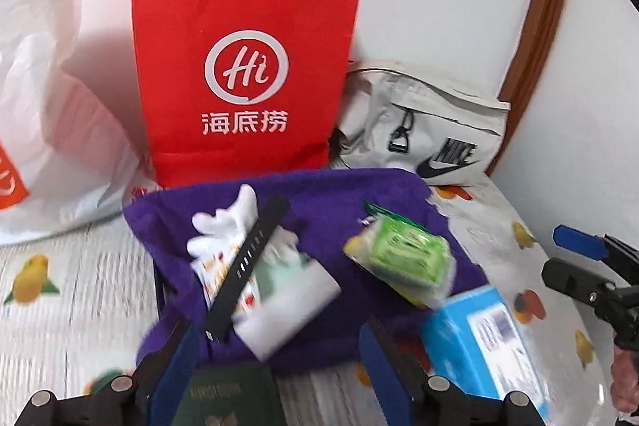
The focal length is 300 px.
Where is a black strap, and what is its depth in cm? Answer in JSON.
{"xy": [246, 265], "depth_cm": 23.6}
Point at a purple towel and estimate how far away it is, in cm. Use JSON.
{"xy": [324, 202], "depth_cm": 37.1}
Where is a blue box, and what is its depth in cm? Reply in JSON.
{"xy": [484, 338], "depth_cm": 21.0}
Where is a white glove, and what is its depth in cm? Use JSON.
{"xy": [227, 222], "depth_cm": 25.5}
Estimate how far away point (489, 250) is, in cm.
37.2
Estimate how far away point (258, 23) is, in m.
0.229
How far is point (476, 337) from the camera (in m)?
0.211
